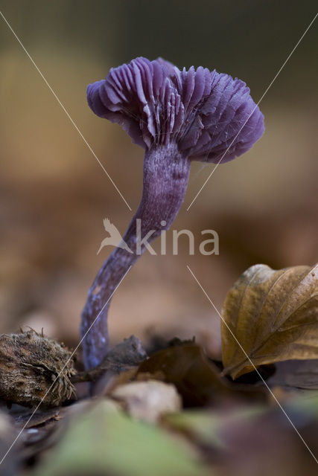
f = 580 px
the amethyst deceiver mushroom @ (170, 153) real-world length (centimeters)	7.0
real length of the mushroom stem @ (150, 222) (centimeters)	5.6
